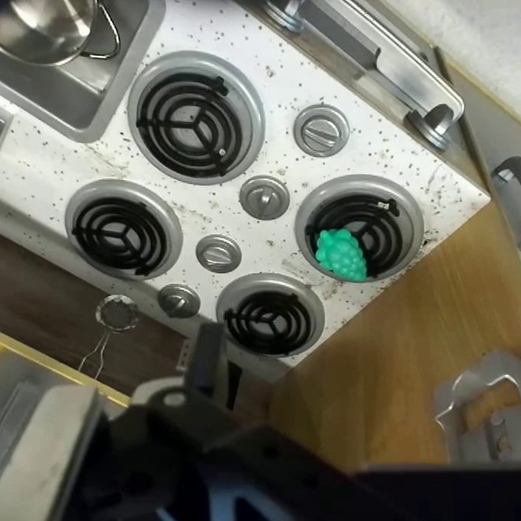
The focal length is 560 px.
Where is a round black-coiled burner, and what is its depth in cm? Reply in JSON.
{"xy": [189, 127], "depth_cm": 54.7}
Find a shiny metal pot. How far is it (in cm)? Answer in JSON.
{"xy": [36, 31], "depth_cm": 53.1}
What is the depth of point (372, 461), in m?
0.506
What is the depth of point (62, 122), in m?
0.564
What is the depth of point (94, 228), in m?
0.644
